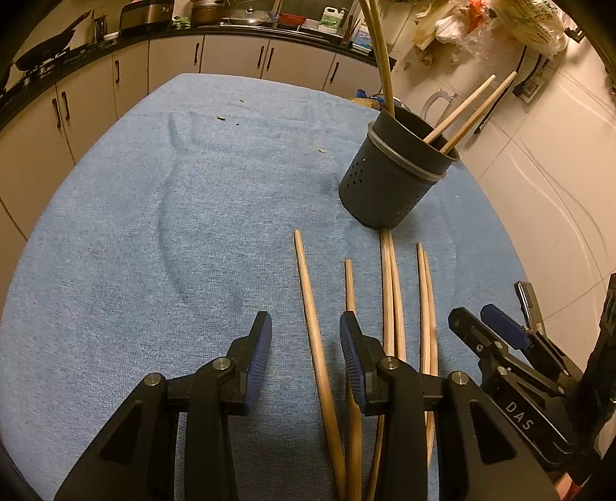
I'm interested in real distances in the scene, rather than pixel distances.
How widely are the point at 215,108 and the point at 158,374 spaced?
0.335 metres

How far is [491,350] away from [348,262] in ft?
0.409

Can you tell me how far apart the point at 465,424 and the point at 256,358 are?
0.080 meters

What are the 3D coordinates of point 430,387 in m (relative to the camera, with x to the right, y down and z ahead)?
(0.045, 0.048, 0.069)

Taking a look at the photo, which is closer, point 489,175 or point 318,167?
point 318,167

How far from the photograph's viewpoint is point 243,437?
0.099m

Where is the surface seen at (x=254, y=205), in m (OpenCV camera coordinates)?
(-0.043, -0.043, 0.190)

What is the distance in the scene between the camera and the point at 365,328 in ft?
0.520

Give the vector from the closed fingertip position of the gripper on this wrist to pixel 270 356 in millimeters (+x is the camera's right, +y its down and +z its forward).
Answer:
(-21, 24, 1)

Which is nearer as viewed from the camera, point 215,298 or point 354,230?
point 215,298

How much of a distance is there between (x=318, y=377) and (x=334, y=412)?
25mm

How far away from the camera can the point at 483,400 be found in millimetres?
52

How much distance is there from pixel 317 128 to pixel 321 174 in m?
0.116

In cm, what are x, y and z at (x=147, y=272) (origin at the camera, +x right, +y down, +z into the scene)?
(-10.7, 1.0, 13.3)

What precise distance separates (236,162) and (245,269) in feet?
0.395

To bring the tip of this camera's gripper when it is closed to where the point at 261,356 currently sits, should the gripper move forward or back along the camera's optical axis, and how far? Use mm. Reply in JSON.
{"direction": "back", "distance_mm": 32}

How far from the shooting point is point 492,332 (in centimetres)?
11.2

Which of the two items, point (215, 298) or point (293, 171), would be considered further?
point (293, 171)

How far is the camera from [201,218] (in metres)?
0.168

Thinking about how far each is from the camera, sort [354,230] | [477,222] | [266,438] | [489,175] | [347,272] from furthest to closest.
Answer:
[489,175] → [477,222] → [354,230] → [347,272] → [266,438]

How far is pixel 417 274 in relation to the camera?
8.03 inches

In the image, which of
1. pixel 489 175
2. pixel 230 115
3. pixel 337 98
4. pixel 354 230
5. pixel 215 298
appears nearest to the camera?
pixel 215 298

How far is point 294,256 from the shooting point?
0.574ft

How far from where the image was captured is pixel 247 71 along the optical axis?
3.234ft

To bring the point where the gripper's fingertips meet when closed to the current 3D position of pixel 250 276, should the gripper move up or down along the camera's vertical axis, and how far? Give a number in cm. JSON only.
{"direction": "up", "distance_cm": 2.2}

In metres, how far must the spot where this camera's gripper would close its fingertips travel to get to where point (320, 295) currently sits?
0.035

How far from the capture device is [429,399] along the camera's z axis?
6.5 cm
